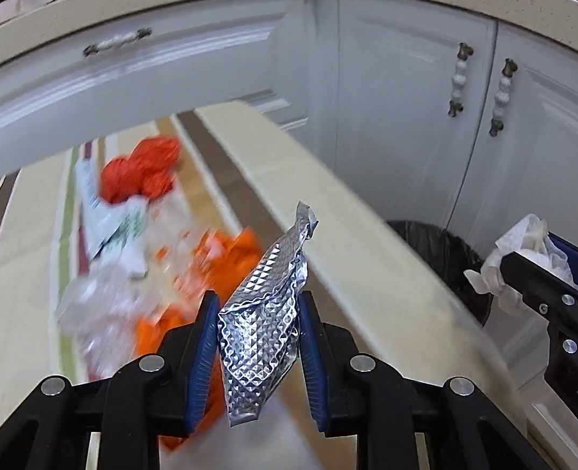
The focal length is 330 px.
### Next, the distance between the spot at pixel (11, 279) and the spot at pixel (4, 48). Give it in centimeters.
38.1 centimeters

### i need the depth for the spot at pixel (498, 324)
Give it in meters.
0.546 meters

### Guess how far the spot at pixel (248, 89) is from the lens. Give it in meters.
0.639 meters

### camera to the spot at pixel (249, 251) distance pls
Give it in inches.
8.0 inches

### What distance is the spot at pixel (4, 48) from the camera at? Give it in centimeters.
30.0 centimeters

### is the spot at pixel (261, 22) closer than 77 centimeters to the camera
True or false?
True

